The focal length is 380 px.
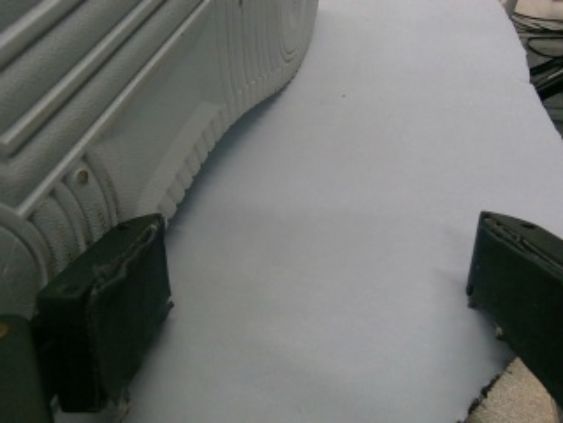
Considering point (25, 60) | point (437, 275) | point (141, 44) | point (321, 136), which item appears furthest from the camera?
point (321, 136)

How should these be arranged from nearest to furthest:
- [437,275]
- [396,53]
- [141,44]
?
[141,44]
[437,275]
[396,53]

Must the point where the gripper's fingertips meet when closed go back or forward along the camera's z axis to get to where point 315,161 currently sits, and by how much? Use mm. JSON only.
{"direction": "forward", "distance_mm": 27}

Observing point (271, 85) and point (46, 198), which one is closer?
point (46, 198)

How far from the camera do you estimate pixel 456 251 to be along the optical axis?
11.0 centimetres

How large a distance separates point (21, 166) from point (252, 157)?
0.086 meters

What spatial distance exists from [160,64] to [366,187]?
7.4cm

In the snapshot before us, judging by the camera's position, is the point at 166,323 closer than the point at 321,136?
Yes

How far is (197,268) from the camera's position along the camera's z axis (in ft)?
0.364

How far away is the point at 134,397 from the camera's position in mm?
87

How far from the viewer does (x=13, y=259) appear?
0.065m

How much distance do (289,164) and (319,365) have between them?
7.2 cm

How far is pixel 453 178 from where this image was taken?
0.426ft

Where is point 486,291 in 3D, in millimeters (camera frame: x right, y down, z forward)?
(46, 18, 85)

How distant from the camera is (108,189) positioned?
82 millimetres

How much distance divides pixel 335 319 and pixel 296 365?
0.015 m

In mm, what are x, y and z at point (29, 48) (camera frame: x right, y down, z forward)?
(-40, -26, 61)

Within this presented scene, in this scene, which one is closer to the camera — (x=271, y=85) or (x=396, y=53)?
(x=271, y=85)

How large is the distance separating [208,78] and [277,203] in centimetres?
4.4

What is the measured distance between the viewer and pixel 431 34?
0.201 meters

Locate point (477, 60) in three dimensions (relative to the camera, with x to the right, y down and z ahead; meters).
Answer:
(0.093, -0.072, 0.180)

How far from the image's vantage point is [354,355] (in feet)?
0.303

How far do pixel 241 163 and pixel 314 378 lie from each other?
7.9 cm

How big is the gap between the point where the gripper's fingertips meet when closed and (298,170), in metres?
0.032

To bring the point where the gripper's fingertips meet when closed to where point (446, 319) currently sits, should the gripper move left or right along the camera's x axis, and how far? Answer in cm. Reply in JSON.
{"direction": "right", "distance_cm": 3.2}

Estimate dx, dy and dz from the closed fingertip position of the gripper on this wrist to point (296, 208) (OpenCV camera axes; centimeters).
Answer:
(-0.5, -0.7, 1.2)

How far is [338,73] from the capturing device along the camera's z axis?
179 millimetres
